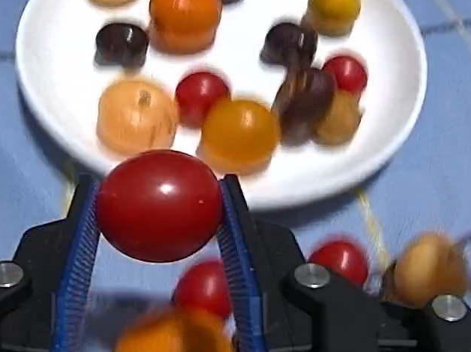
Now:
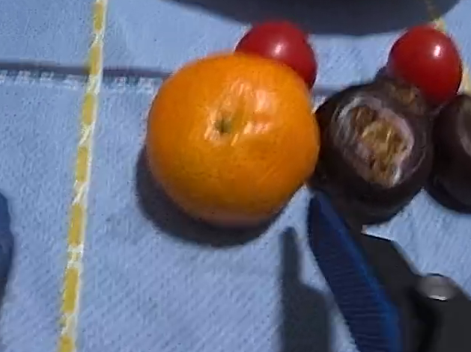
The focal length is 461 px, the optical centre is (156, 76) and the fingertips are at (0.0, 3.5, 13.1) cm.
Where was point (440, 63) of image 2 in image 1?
[347, 271]
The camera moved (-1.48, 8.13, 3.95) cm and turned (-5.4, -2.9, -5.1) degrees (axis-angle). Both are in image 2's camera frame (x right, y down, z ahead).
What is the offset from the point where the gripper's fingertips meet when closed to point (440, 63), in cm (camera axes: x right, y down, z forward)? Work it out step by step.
In image 1: (347, 271)
Lens distortion: too large to triangulate
Depth by eye ≈ 14.0 cm
Right of the camera ≈ 10.0 cm
Down from the camera ≈ -0.5 cm
Offset = (right, down, depth) − fingertips = (10.0, -0.5, 14.0) − (0.0, 3.5, 13.1) = (10.0, -4.0, 0.9) cm
Would the fingertips close on that exact spot? no
